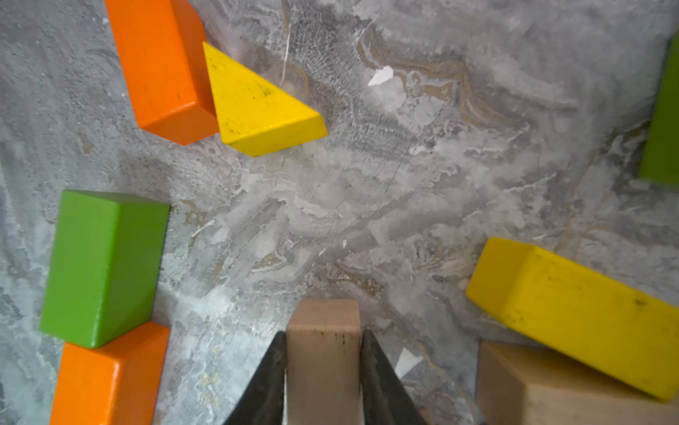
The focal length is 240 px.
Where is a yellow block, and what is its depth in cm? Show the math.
Position in the image: (541, 307)
Opposite edges: (565, 353), (601, 274)
Size in the image = √((601 - 565)² + (353 - 274)²) = 87 px
Actual size ≈ 2.8 cm
Distance from the camera = focal length × actual size / size in the image = 240 × 2.8 / 87 = 7.7 cm
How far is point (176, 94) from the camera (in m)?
0.10
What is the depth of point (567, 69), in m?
0.11
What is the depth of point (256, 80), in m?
0.09
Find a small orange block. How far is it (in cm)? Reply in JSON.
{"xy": [109, 377], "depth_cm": 10.2}
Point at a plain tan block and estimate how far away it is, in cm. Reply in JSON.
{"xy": [324, 326], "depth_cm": 8.1}
